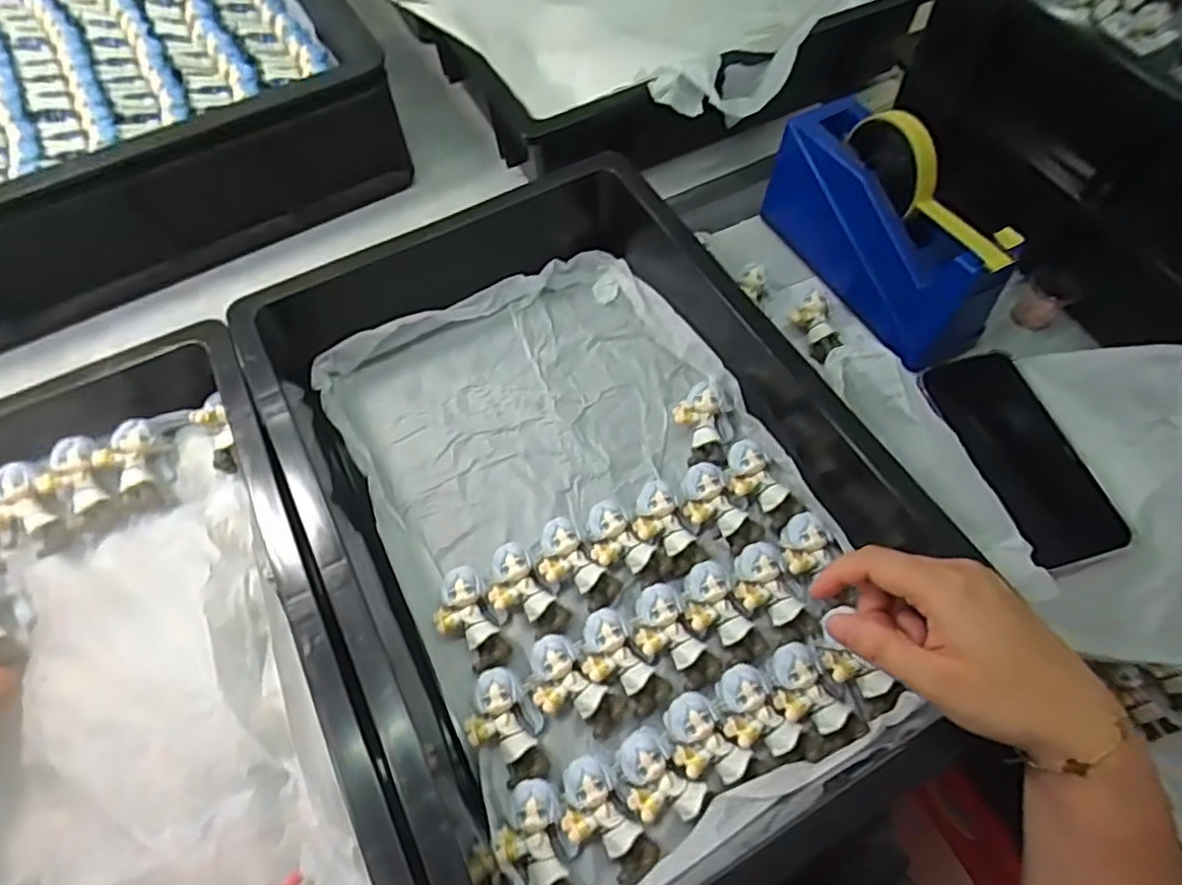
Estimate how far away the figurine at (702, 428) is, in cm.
47.6
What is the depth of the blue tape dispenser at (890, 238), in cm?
49.5
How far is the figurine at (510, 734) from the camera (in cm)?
38.0
